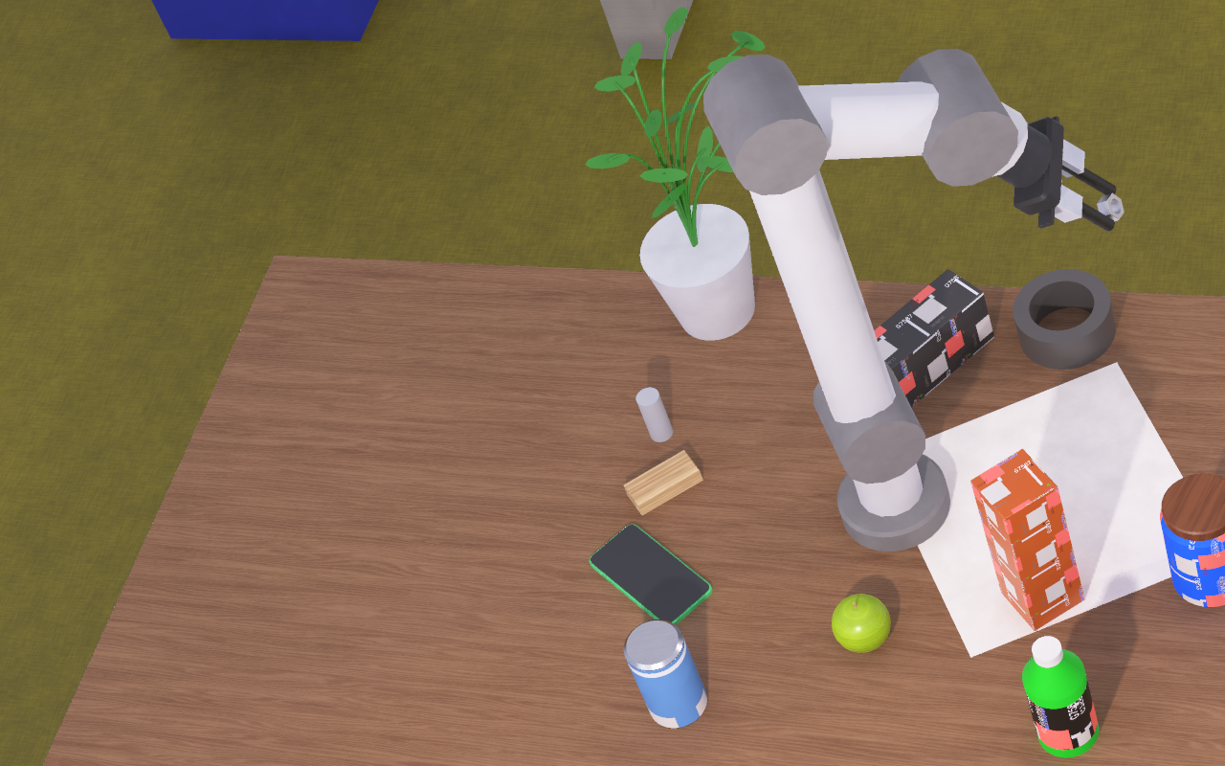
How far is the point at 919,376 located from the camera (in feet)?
11.256

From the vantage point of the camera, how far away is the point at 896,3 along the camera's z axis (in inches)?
193.13

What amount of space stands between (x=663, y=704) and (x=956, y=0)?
199.9cm

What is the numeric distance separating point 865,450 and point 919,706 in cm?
28.1

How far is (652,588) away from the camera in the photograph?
3.370 meters

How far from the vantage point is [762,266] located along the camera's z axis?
4.600m

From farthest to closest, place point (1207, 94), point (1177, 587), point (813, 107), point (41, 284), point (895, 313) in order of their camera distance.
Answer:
1. point (41, 284)
2. point (1207, 94)
3. point (895, 313)
4. point (1177, 587)
5. point (813, 107)

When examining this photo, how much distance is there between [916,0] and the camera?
192.80 inches

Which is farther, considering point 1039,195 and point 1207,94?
point 1207,94

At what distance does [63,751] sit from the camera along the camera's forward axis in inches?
135.92

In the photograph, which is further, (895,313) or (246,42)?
(246,42)

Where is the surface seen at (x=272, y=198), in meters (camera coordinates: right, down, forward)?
(-0.576, -0.312, 4.996)

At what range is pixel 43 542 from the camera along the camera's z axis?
462.0 centimetres

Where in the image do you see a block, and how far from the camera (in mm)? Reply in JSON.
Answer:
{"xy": [663, 483], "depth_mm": 3448}

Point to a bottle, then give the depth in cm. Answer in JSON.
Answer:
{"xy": [1059, 699], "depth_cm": 301.3}

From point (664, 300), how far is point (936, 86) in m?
0.725

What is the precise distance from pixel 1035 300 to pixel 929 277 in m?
1.040

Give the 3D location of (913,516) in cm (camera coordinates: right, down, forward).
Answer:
(33.7, 15.0, 330.4)

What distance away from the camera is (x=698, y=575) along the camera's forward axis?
11.038 feet
